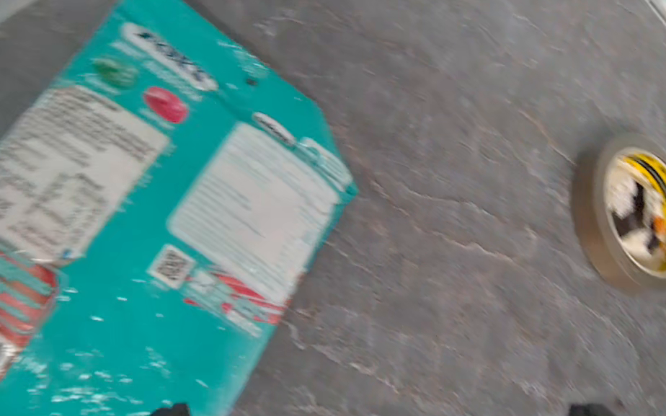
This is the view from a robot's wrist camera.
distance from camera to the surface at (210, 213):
0.204 m
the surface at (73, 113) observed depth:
0.196 m
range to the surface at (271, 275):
0.215 m
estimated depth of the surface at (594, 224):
0.292 m
